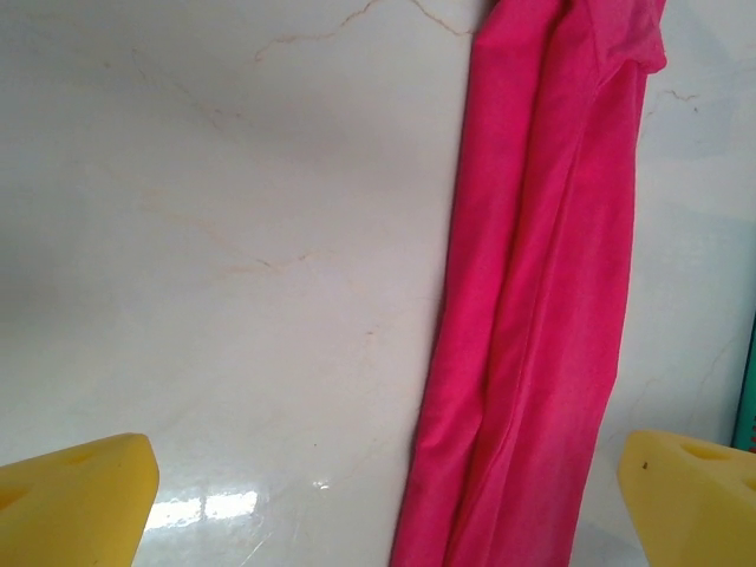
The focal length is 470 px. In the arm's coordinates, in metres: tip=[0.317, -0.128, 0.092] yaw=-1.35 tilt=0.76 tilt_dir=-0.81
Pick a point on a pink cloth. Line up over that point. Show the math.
Pink cloth: at (523, 366)
Where the gripper would land: (242, 376)
Offset right in the image ≈ 0.128 m
Offset up in the image ≈ -0.017 m, after correcting for the viewing angle (in raw pixels, the point is above the landing spot)
Image right, in the arm's axes = (cos(yaw), sin(yaw)) = (cos(-1.35), sin(-1.35)) = (0.219, -0.976)
Image up, in the arm's axes = (-sin(yaw), cos(yaw)) = (0.976, 0.219)
Move = offset right × image right + offset up × image up = 0.128 × (0.219, -0.976) + (-0.017) × (0.976, 0.219) = (0.011, -0.129) m
New position = tip + move = (0.317, -0.128) + (0.011, -0.129) = (0.328, -0.257) m
Length of the move = √(0.011² + (-0.129)²) = 0.129 m
Lined up before the move (within 0.02 m)? 0.129 ≥ 0.02, so no
